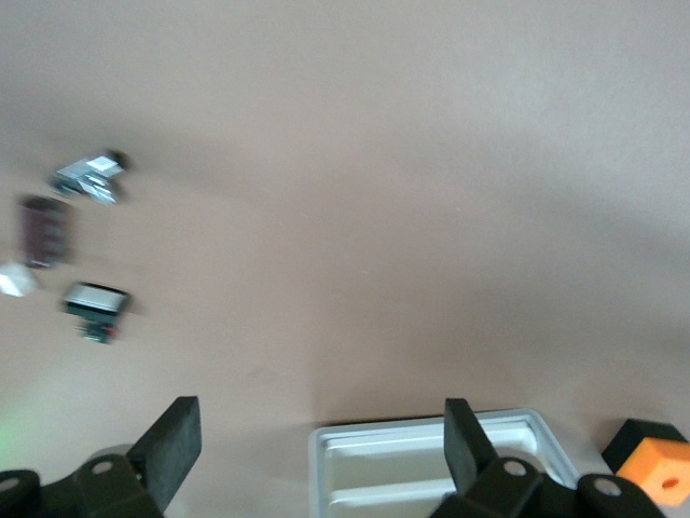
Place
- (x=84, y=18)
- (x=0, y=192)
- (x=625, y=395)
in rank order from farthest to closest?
(x=625, y=395) → (x=0, y=192) → (x=84, y=18)

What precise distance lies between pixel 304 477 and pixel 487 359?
0.30 meters

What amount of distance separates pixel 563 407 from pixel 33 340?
2.056 ft

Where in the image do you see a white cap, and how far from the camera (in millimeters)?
[15,281], 393 millimeters

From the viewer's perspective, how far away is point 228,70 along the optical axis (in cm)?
33.4

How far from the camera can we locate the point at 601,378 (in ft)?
1.68

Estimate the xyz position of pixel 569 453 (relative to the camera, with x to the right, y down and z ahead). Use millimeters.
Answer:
(308, 264, 576)

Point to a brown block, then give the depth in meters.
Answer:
(45, 229), 0.366 meters

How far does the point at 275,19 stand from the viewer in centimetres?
32.0

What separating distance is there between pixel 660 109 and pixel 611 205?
0.09 m

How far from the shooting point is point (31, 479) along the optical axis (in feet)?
0.34

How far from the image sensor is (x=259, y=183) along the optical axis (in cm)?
37.8

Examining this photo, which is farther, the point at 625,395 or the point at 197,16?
the point at 625,395

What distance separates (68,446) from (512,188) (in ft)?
1.96

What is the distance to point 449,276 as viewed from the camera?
434mm

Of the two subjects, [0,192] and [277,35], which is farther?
[0,192]

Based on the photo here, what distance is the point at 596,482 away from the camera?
0.318ft

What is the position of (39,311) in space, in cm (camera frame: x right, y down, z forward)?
(-31.8, 4.9, 42.6)

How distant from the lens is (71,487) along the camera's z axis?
101 mm
